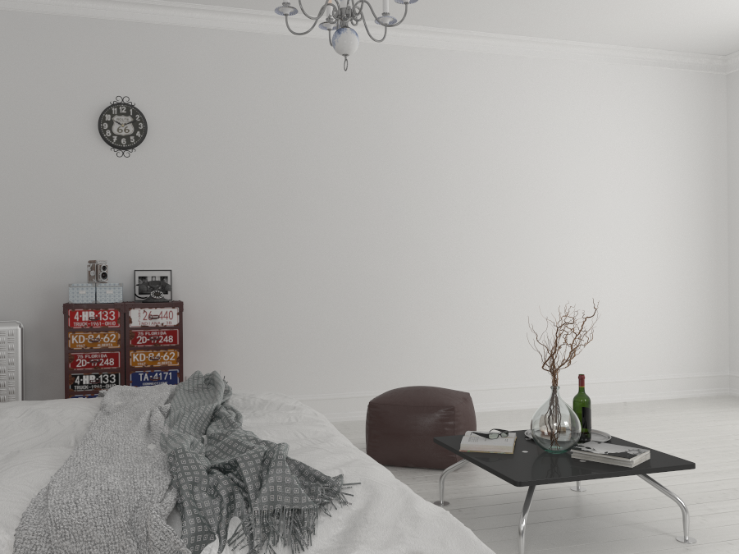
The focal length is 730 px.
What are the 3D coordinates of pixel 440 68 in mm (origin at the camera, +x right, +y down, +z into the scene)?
(565, -1652, 5785)

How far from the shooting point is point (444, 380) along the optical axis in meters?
5.78

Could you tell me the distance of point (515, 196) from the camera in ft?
19.6

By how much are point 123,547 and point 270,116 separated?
13.6 feet

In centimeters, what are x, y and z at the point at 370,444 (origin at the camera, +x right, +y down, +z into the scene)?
(0, 96, 418)

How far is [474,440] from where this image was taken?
3.24 m

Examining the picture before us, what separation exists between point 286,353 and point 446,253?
1.50 m

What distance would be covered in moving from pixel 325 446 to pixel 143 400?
3.08ft

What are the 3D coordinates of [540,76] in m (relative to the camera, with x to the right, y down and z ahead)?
(1.42, -1.66, 6.06)

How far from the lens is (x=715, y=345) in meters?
6.58

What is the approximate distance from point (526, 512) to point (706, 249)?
15.2 feet

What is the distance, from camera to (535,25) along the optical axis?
5.66 m

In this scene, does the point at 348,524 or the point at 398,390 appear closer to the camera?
the point at 348,524

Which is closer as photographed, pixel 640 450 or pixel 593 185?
pixel 640 450

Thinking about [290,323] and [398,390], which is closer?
[398,390]

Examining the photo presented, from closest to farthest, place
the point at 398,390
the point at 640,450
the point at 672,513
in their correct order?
1. the point at 640,450
2. the point at 672,513
3. the point at 398,390

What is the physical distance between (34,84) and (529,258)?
12.9 feet

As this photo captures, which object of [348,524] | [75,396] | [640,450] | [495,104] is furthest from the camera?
[495,104]

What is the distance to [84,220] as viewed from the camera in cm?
497

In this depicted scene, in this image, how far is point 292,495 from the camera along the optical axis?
1.80m

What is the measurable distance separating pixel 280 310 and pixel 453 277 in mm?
1422

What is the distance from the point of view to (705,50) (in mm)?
6360

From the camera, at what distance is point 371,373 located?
559 centimetres
